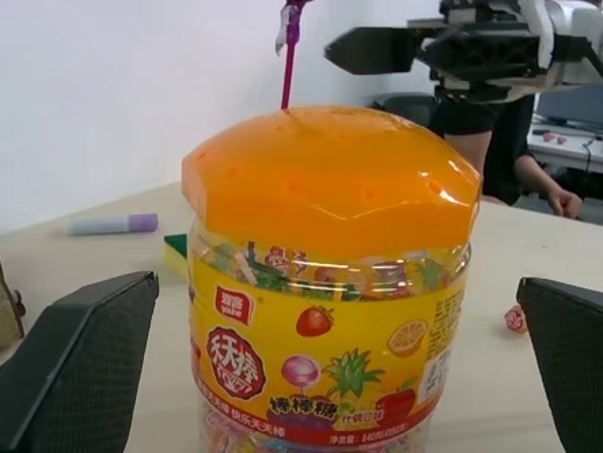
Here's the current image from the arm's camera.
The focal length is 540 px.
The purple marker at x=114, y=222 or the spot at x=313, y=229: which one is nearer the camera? The spot at x=313, y=229 is closer.
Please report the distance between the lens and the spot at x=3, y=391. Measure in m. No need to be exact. The spot at x=3, y=391 sits about 0.06 m away.
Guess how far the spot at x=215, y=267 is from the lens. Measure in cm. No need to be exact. The spot at x=215, y=267 sits about 20 cm away.
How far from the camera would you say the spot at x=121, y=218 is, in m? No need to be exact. About 0.59 m.
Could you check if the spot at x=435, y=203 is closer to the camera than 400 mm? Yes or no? yes
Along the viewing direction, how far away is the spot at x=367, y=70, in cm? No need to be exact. 33 cm from the camera.
